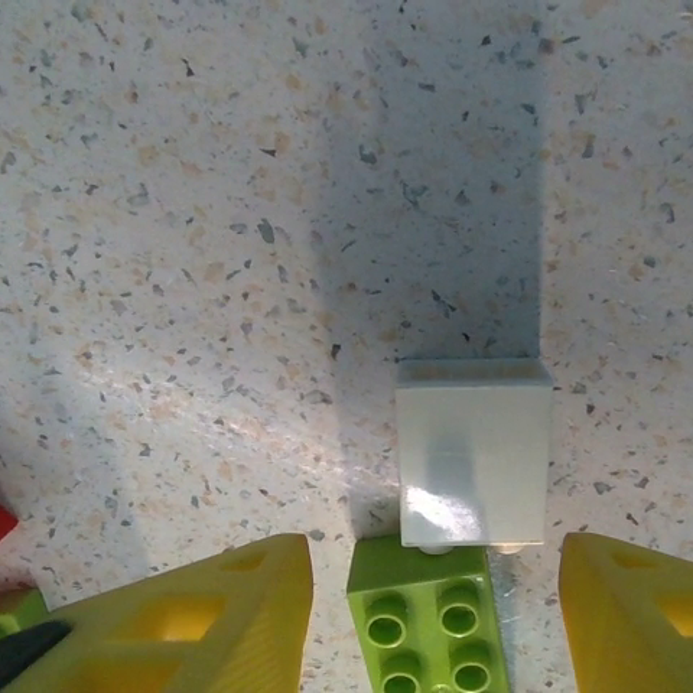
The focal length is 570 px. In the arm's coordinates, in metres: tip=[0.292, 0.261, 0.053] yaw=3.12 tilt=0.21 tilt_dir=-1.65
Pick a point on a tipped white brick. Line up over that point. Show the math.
Tipped white brick: at (477, 469)
Going straight down, the gripper lands at: (432, 485)
Error right in the picture ≈ 0.009 m
Error up in the picture ≈ 0.004 m
Picture right, in the arm's axes = (cos(yaw), sin(yaw)) = (cos(3.12), sin(3.12)) = (-1.000, 0.022)
Picture up, in the arm's axes = (-sin(yaw), cos(yaw)) = (-0.022, -1.000)
Move = error right * picture right + error up * picture up = 0.009 * (-1.000, 0.022) + 0.004 * (-0.022, -1.000) = (-0.009, -0.004) m
Target = tip + move = (0.292, 0.261) + (-0.009, -0.004) = (0.283, 0.257) m
Distance to move = sqrt((-0.009)^2 + (-0.004)^2) = 0.010 m
Lined up before the move (within 0.02 m)? 0.010 < 0.02, so yes
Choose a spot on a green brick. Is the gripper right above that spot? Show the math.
Green brick: at (428, 633)
Going straight down, the gripper lands at: (432, 485)
Error right in the picture ≈ -0.001 m
Error up in the picture ≈ -0.034 m
Picture right, in the arm's axes = (cos(yaw), sin(yaw)) = (cos(3.12), sin(3.12)) = (-1.000, 0.022)
Picture up, in the arm's axes = (-sin(yaw), cos(yaw)) = (-0.022, -1.000)
Move = error right * picture right + error up * picture up = -0.001 * (-1.000, 0.022) + (-0.034) * (-0.022, -1.000) = (0.002, 0.034) m
Target = tip + move = (0.292, 0.261) + (0.002, 0.034) = (0.294, 0.295) m
Distance to move = sqrt(0.002^2 + 0.034^2) = 0.034 m
Lined up (within 0.02 m)? 0.034 >= 0.02, so no
